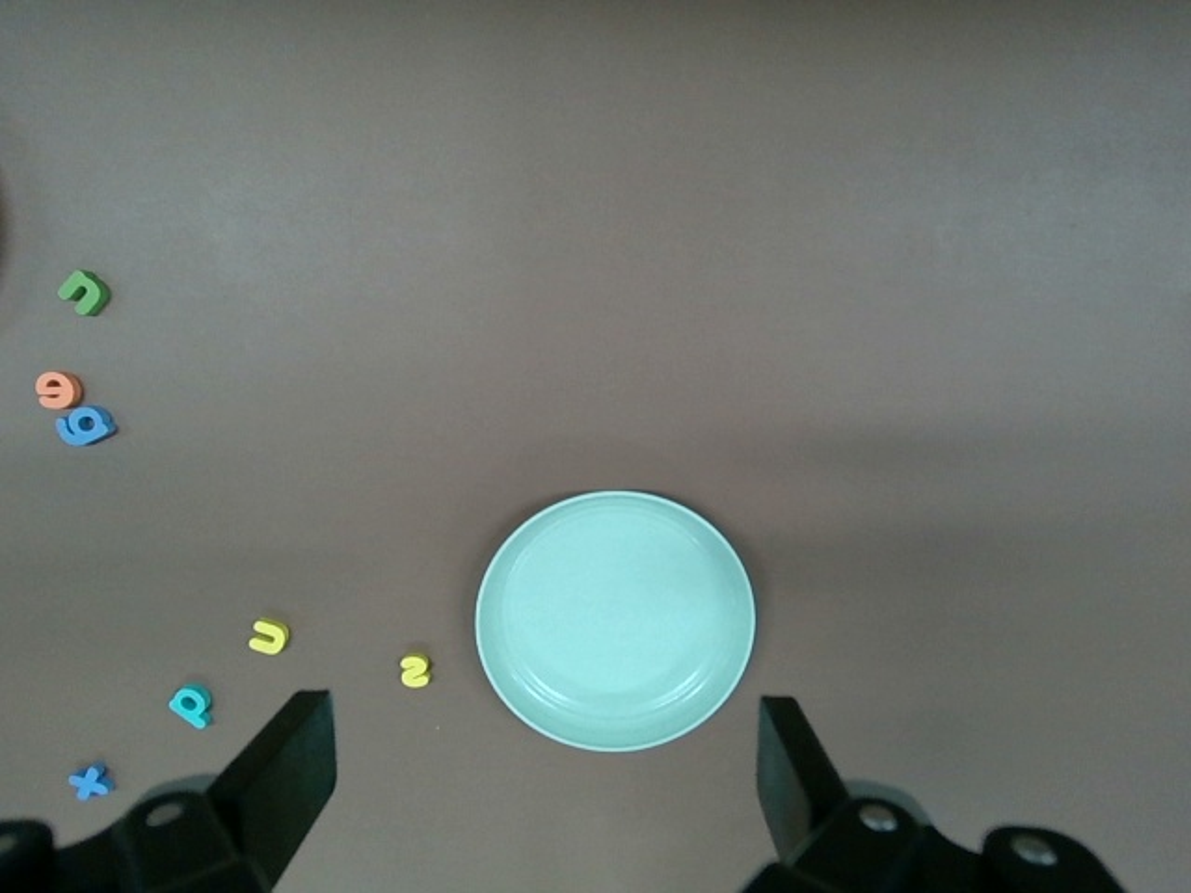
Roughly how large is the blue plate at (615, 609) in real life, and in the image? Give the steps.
Actual size: about 19.7 cm
Opposite edges: (477, 621), (754, 621)
Size in pixels = 754 - 477 = 277 px
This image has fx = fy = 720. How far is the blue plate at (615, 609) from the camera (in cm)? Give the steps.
Distance from the camera = focal length * actual size / size in pixels = 720 * 19.7 / 277 = 51.2 cm
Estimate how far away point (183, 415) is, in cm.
50.3
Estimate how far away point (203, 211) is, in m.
0.48
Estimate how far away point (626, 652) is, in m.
0.53
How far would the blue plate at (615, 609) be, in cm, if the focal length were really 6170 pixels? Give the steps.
Distance from the camera = focal length * actual size / size in pixels = 6170 * 19.7 / 277 = 438.8 cm
